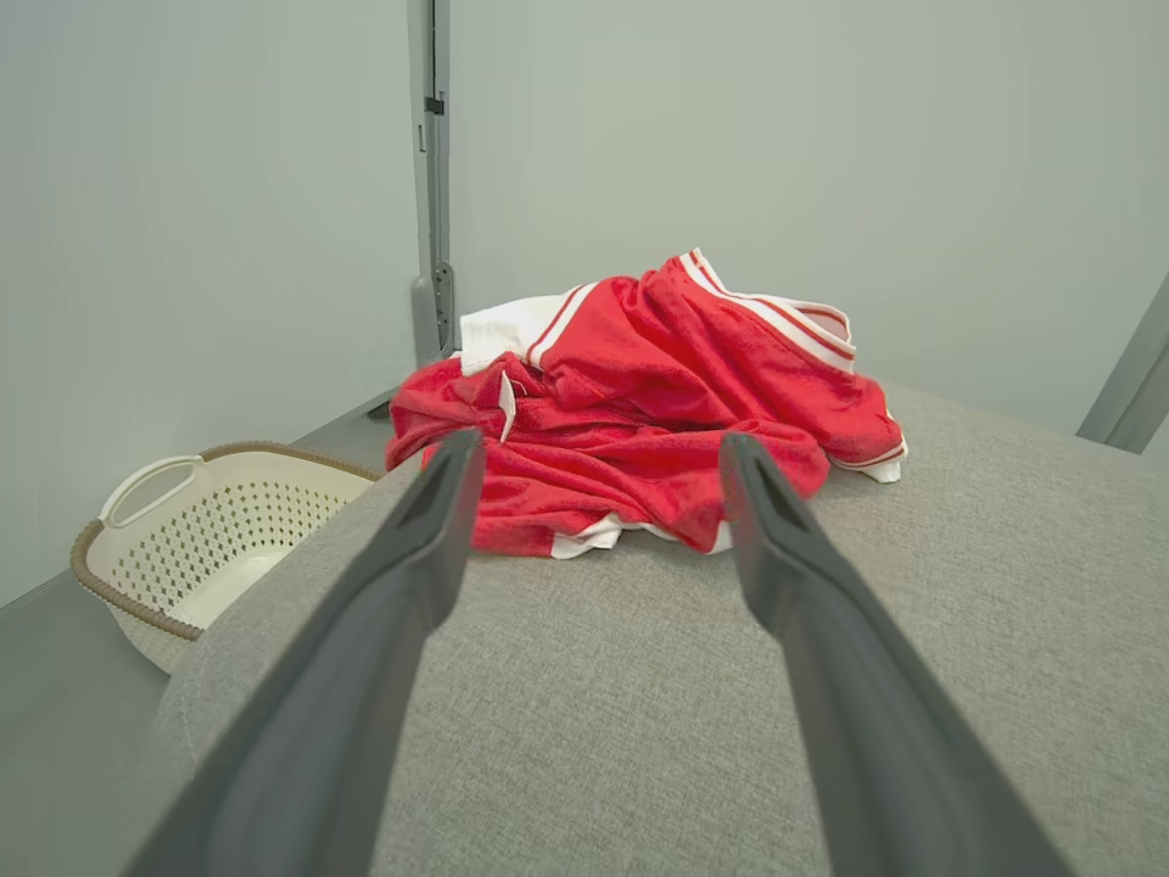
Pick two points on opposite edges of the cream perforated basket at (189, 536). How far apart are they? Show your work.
Real span ~ 24.3 cm
Edges: (110, 610), (287, 446)
Span in pixels = sqrt((287 - 110)**2 + (610 - 446)**2) = 241 px
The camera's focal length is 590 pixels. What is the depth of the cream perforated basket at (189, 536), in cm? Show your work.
Depth = focal length * real span / span in pixels = 590 * 24.3 / 241 = 59.5 cm
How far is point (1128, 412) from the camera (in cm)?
68.5
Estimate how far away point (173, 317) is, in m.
0.61
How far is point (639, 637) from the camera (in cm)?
25.9
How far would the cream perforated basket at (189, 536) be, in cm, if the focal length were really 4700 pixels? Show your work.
Depth = focal length * real span / span in pixels = 4700 * 24.3 / 241 = 473.9 cm
